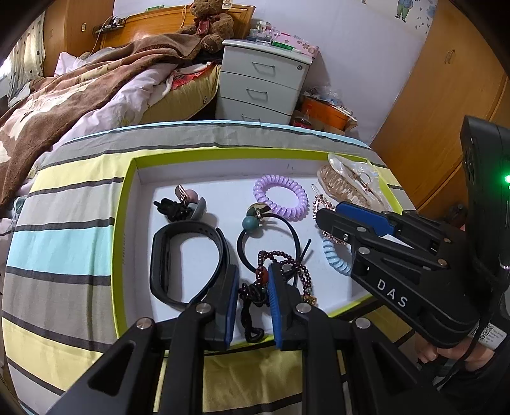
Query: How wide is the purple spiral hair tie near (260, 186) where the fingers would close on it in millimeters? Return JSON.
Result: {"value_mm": 54}
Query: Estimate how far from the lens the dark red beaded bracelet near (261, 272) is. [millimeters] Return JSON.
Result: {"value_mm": 127}
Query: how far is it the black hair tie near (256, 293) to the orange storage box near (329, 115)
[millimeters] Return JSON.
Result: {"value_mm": 1152}
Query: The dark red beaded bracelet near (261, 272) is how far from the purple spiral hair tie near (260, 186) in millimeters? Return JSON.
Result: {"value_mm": 85}
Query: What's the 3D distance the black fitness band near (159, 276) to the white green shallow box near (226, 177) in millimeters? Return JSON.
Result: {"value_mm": 114}
